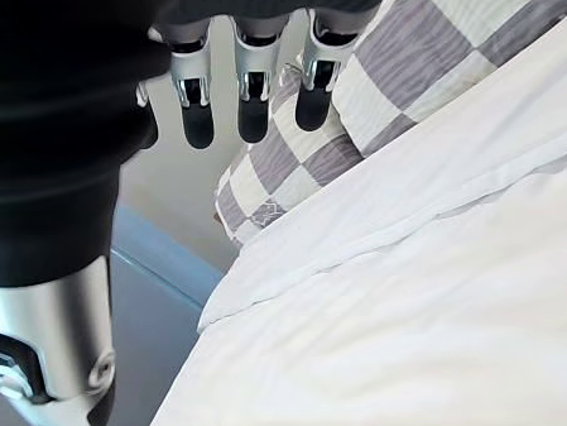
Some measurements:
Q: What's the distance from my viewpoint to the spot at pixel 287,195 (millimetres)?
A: Maybe 1109 mm.
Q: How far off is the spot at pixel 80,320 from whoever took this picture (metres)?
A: Approximately 0.066 m.
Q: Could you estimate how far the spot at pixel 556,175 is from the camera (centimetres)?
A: Depth: 38.7 cm.
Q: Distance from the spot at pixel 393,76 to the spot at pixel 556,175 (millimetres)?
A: About 407 mm.
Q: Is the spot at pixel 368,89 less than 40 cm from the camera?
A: no
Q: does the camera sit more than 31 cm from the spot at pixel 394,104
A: yes
